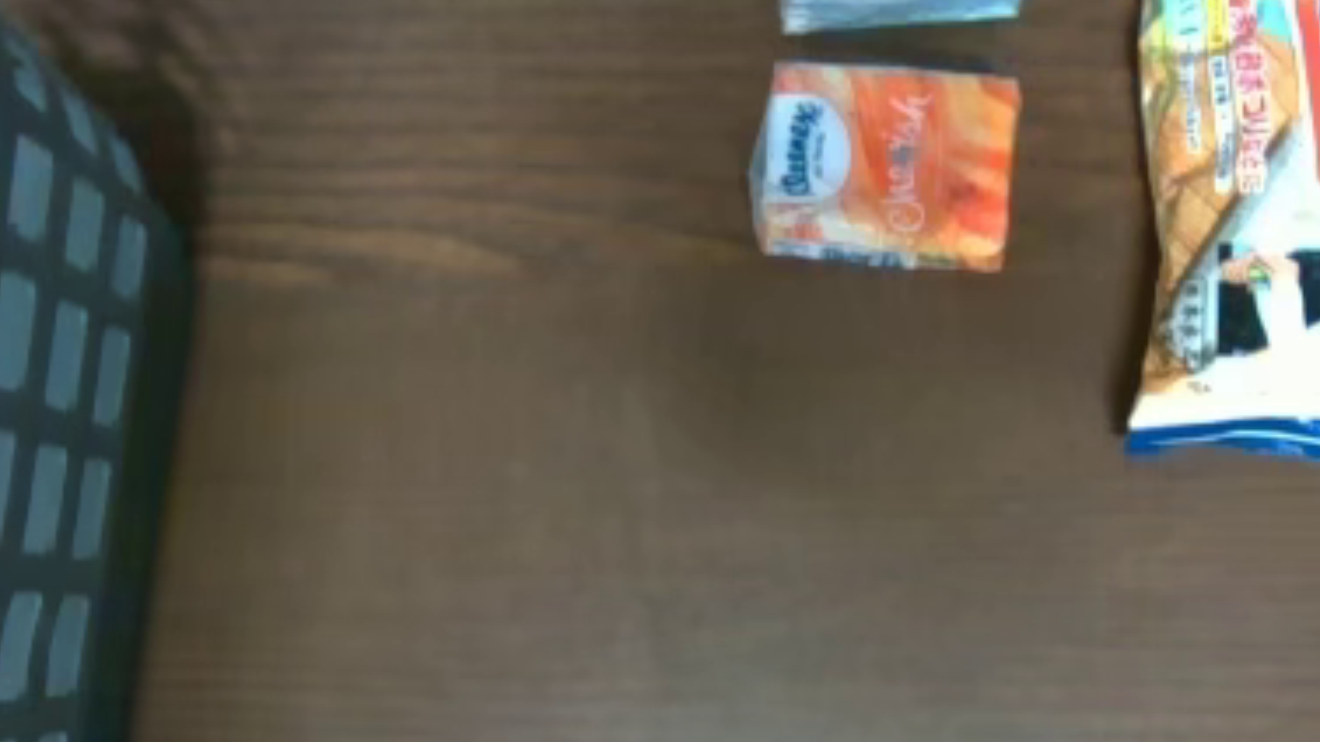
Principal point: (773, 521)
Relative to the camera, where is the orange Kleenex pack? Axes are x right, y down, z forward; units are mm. (32, -109, 325)
